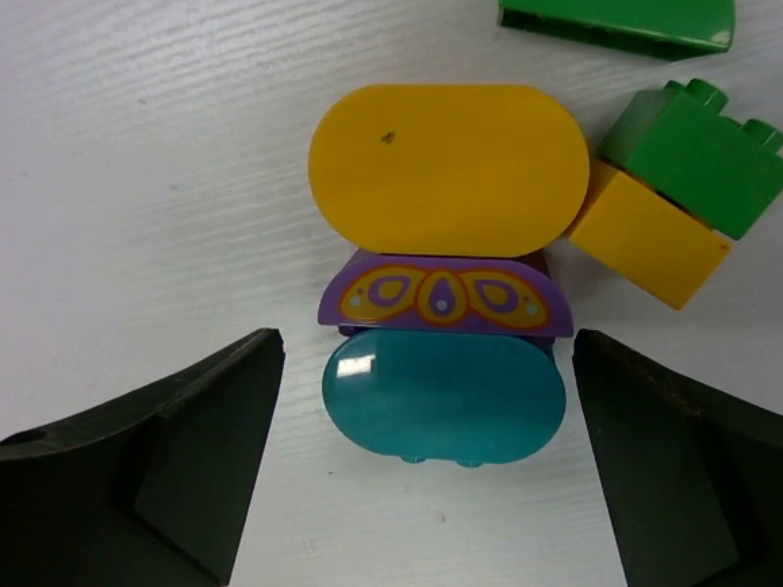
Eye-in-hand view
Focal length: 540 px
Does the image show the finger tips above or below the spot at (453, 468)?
Above.
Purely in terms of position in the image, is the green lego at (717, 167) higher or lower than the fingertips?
Higher.
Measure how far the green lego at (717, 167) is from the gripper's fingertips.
Approx. 0.083 m.
